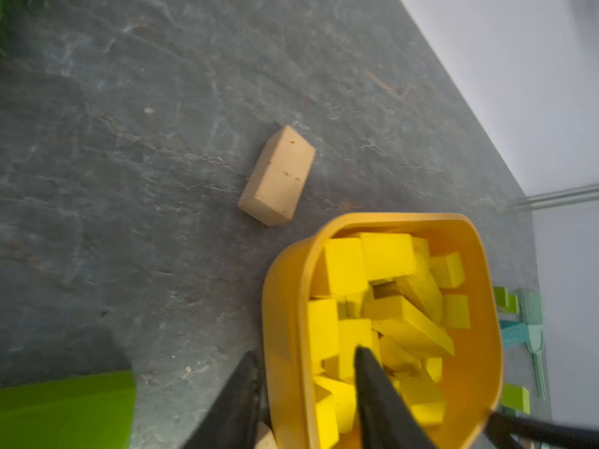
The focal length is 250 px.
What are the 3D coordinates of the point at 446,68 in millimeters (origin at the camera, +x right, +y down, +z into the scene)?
(277, -277, 470)

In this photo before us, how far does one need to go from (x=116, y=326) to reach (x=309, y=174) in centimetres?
16.5

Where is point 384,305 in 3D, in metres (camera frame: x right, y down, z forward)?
(0.059, 0.052, 0.174)

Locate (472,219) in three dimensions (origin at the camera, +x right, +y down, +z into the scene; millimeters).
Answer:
(294, -8, 426)

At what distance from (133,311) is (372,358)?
4.85 inches

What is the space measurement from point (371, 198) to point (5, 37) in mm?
270

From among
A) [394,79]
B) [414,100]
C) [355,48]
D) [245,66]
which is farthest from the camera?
[414,100]

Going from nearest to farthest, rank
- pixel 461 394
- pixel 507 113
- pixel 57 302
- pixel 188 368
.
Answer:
pixel 57 302, pixel 188 368, pixel 461 394, pixel 507 113

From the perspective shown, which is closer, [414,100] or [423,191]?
[423,191]

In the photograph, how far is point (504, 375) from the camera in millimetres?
409

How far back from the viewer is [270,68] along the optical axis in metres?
0.214

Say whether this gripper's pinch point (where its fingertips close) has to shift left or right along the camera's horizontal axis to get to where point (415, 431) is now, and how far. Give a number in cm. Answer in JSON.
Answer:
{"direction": "right", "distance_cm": 2.6}

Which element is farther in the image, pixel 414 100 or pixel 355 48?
pixel 414 100

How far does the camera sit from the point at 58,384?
110 millimetres

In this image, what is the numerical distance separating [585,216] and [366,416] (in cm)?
91.7

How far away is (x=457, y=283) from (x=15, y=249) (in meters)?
0.322

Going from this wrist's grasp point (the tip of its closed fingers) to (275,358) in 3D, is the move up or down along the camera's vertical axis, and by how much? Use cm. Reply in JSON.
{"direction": "down", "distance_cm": 2.3}

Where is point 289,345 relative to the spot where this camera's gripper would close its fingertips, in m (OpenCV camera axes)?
(-0.006, 0.007, 0.031)

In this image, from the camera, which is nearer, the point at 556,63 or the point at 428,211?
the point at 428,211

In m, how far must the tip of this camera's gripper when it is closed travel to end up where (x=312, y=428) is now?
0.040

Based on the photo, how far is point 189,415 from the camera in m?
0.143

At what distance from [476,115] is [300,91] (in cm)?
51.0

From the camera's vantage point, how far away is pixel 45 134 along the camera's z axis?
0.410 ft

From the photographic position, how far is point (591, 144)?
55.8 cm

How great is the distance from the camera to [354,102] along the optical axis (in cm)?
27.6

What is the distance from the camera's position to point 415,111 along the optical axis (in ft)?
1.180

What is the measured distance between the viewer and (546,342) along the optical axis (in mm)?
587
